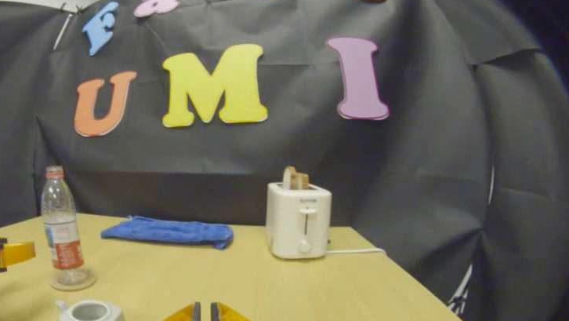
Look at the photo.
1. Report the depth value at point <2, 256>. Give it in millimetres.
127
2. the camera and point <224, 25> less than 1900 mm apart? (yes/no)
Yes
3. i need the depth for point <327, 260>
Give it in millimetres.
501
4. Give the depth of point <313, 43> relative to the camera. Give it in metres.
0.714
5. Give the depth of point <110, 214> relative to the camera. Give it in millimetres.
742
